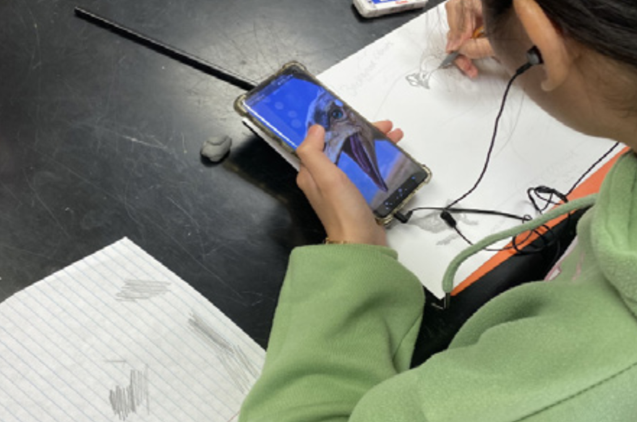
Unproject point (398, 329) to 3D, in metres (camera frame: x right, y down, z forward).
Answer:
(0.07, 0.11, 0.58)

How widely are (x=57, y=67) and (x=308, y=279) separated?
392 millimetres

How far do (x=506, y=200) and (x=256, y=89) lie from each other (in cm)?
29

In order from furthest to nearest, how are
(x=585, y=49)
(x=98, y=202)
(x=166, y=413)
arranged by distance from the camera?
(x=98, y=202) > (x=166, y=413) > (x=585, y=49)

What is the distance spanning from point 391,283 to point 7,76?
0.49 meters

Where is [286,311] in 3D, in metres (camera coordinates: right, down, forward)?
(-0.03, 0.09, 0.57)

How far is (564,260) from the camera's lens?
0.55 metres

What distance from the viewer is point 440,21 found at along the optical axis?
80 centimetres

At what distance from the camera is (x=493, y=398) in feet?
1.15

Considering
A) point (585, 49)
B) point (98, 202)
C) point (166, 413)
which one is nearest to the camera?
point (585, 49)

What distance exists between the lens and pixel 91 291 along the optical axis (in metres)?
0.58

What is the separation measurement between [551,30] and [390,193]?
0.33 metres

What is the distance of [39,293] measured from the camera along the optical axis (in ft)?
1.90

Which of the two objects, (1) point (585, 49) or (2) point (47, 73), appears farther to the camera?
(2) point (47, 73)

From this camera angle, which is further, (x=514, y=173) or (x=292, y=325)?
(x=514, y=173)

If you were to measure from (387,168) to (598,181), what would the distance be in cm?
25

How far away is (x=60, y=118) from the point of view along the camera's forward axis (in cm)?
68

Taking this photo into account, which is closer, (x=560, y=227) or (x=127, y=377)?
(x=127, y=377)

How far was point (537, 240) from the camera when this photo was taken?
651 millimetres

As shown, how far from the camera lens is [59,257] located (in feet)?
1.97

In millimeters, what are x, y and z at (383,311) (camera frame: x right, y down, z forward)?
(60, 93, 579)

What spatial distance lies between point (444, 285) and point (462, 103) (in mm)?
254

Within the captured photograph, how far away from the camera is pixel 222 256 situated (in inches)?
24.3
